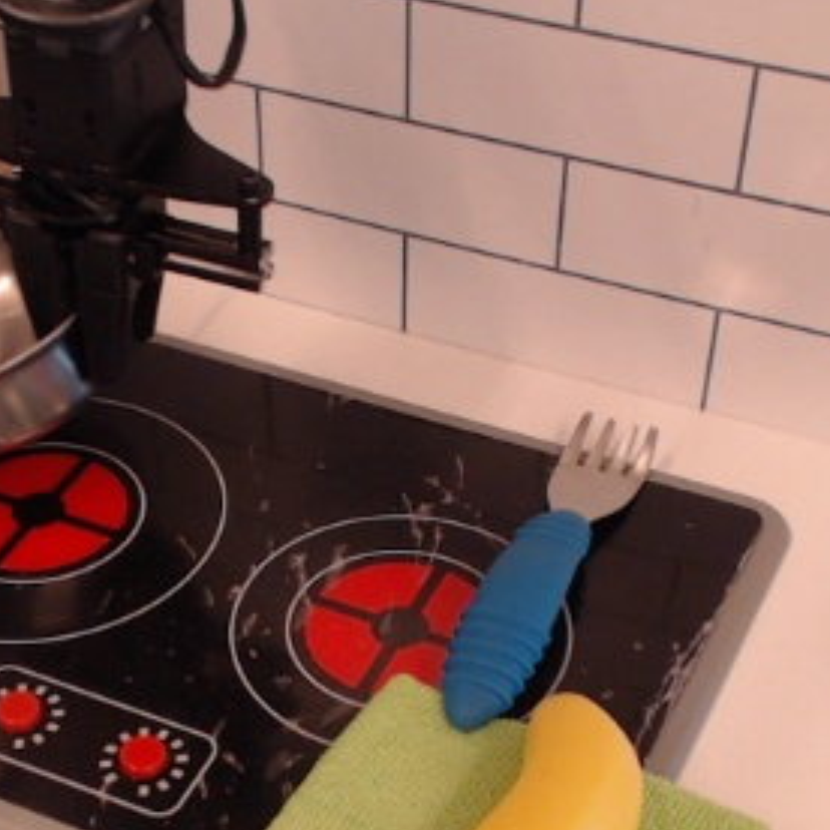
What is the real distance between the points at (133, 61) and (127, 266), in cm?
5.1
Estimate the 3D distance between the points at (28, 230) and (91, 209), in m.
0.018
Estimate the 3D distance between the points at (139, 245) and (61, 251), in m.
0.028
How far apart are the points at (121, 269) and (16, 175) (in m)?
0.039
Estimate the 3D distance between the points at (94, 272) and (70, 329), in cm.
3.3
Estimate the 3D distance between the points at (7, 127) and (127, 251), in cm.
4.7
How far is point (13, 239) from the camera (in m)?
0.484
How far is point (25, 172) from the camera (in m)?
0.483
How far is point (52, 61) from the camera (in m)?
0.444
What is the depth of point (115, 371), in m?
0.505
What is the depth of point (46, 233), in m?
0.480
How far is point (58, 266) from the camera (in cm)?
49.2
